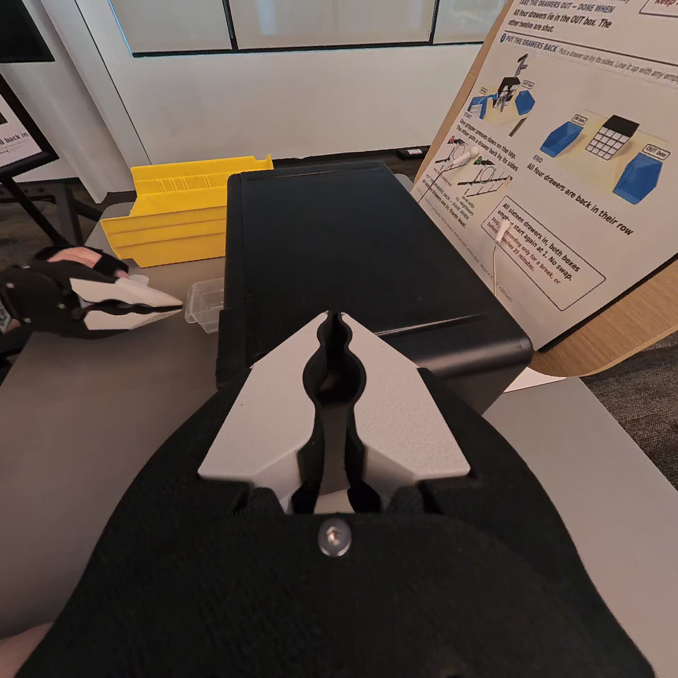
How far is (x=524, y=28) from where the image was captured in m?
0.26

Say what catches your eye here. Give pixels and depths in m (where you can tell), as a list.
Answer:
- printed instruction board (572, 154): 0.222 m
- yellow plastic bin (179, 213): 0.466 m
- protruding clear drawer (205, 304)
- black fingerless glove (109, 266)

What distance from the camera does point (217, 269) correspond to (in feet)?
1.73

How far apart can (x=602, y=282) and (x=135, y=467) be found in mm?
460

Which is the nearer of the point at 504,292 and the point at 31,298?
the point at 504,292

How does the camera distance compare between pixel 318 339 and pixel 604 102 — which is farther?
pixel 604 102

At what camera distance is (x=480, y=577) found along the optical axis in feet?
0.15

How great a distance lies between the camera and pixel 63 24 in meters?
1.71

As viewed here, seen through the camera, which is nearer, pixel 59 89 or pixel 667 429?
pixel 667 429

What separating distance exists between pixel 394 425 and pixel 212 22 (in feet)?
10.03

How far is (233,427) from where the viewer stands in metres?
0.07

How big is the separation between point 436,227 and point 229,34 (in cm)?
290.5

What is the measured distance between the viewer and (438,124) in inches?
106.83

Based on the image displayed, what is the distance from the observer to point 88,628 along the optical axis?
0.04m

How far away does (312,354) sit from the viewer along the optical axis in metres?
0.10

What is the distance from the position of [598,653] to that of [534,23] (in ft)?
1.36

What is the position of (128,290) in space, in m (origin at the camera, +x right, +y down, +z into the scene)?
(-0.229, -0.052, 0.309)

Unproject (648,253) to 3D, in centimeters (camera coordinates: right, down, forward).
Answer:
(19.4, -5.4, 17.9)
